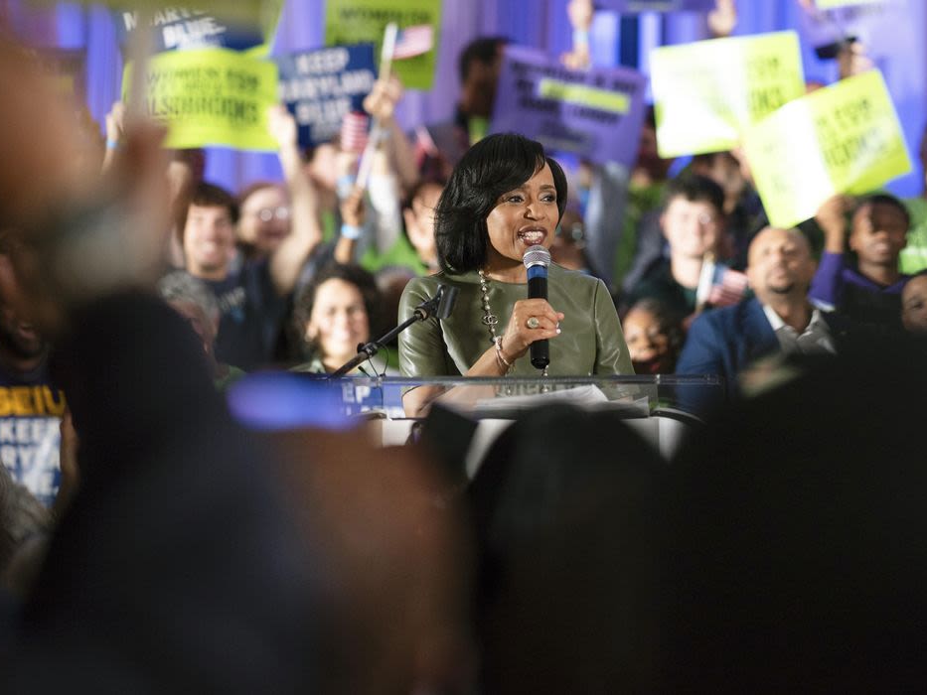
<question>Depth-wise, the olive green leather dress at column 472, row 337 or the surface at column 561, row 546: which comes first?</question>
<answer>The surface at column 561, row 546</answer>
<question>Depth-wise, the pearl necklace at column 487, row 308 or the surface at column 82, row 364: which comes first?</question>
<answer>The surface at column 82, row 364</answer>
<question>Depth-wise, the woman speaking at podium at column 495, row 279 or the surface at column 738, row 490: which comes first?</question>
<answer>The surface at column 738, row 490</answer>
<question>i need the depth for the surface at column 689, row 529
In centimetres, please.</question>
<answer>171.5 centimetres</answer>
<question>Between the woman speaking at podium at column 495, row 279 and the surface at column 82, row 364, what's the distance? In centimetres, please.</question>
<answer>197.5 centimetres</answer>
